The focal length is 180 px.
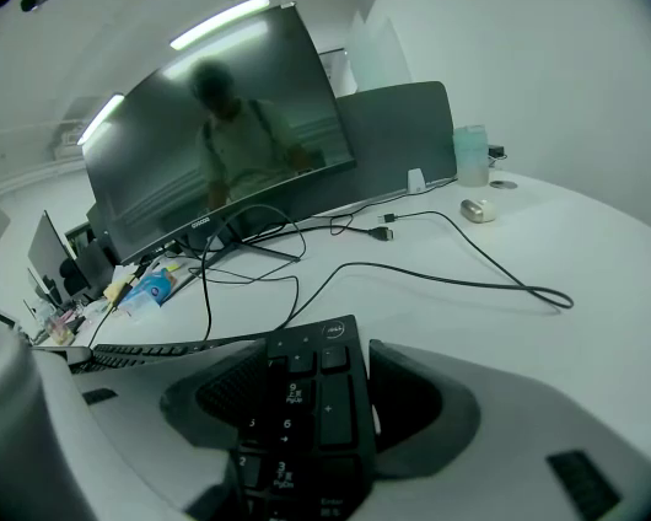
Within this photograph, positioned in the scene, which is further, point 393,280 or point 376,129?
point 376,129

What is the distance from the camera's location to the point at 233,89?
21.7cm

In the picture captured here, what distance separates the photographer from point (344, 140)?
268mm

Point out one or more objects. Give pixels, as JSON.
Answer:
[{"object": "keyboard", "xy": [300, 424]}]

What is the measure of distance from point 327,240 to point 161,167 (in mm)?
355

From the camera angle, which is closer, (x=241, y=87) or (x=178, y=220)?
(x=241, y=87)

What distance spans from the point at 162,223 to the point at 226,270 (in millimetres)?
172

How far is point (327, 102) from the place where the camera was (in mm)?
241

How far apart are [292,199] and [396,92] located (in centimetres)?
33.5

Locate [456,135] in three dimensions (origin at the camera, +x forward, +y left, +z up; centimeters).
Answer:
(31.8, -29.8, 27.3)

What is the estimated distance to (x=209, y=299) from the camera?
0.278 metres

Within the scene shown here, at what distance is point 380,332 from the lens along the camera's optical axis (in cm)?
15.2

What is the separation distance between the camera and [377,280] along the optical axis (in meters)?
0.205

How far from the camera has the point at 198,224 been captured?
0.998 feet

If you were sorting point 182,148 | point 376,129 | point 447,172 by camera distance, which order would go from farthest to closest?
point 447,172
point 376,129
point 182,148

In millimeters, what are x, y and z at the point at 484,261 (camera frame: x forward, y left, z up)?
(172, -177, -3)

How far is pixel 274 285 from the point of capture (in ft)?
0.849

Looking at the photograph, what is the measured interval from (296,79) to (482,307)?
0.391 m
